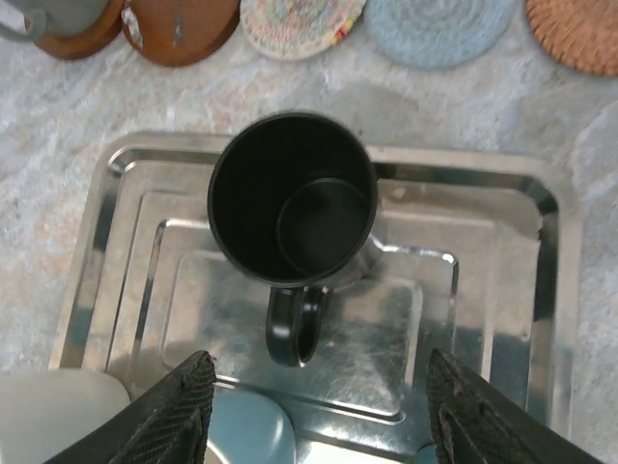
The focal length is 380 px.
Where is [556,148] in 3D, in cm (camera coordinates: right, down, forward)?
(15.6, -5.4, 23.9)

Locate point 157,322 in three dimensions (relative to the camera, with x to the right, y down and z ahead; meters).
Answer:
(-0.115, 0.067, 0.281)

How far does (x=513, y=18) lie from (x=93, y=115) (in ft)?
1.117

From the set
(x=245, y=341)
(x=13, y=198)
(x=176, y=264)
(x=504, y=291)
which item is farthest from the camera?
(x=13, y=198)

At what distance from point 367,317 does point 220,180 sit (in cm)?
13.1

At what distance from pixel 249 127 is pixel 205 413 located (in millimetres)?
129

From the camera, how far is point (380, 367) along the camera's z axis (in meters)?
0.240

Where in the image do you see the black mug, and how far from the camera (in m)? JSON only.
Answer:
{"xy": [291, 198], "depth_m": 0.268}

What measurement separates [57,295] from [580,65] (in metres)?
0.416

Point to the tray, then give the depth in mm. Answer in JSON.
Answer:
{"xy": [488, 291], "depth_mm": 233}

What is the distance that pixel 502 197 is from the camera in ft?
0.787

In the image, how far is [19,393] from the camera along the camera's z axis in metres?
0.202

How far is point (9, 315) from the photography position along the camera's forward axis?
0.313 meters

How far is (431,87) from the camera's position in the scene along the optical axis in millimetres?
264

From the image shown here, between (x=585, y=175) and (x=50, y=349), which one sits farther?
(x=50, y=349)

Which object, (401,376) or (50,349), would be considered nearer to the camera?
(401,376)

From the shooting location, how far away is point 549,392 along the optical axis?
21.6 cm

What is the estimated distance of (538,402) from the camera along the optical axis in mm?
217

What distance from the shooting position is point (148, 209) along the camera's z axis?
0.979 feet
